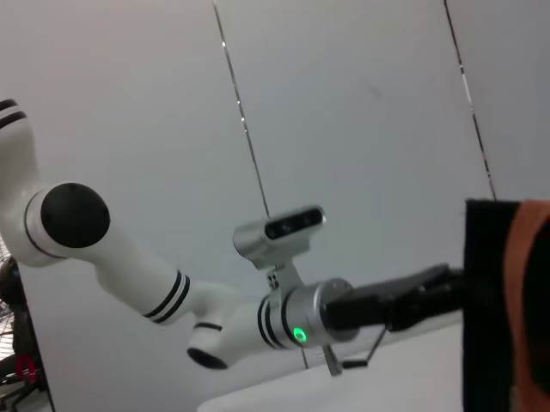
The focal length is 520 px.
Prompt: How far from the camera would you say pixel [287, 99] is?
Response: 87.5 cm

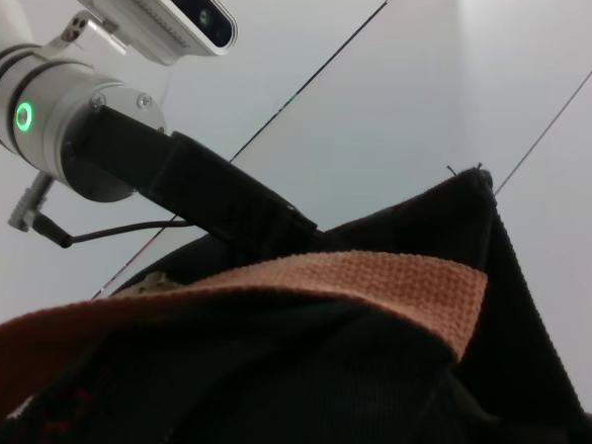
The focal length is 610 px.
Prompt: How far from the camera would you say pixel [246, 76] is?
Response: 90.6 cm

